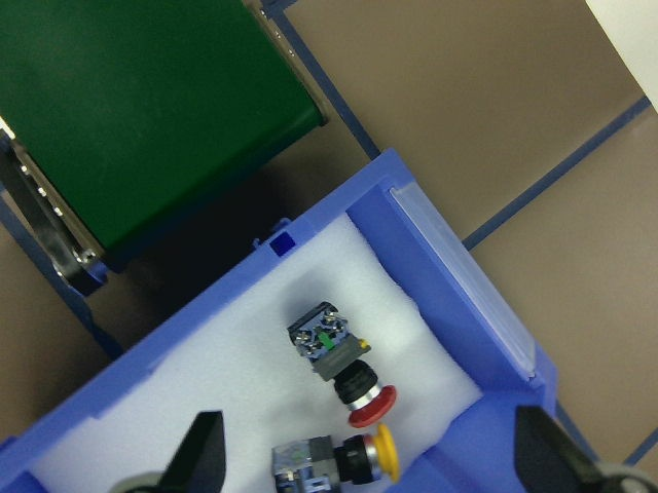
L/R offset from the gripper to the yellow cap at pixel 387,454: 2 centimeters right.
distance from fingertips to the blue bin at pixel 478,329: 18 centimeters.
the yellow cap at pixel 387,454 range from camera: 29 centimeters.
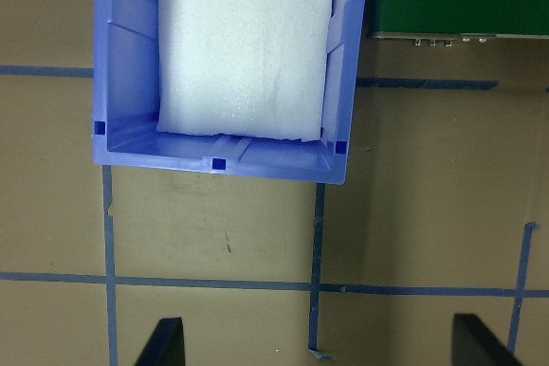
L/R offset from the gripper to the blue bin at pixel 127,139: 15 centimeters left.
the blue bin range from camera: 39 centimeters.
